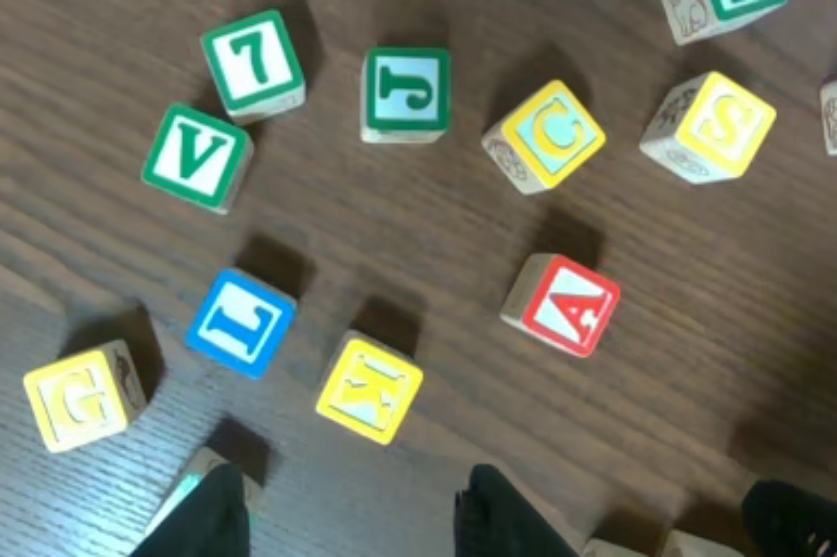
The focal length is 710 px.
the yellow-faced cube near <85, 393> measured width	36 millimeters
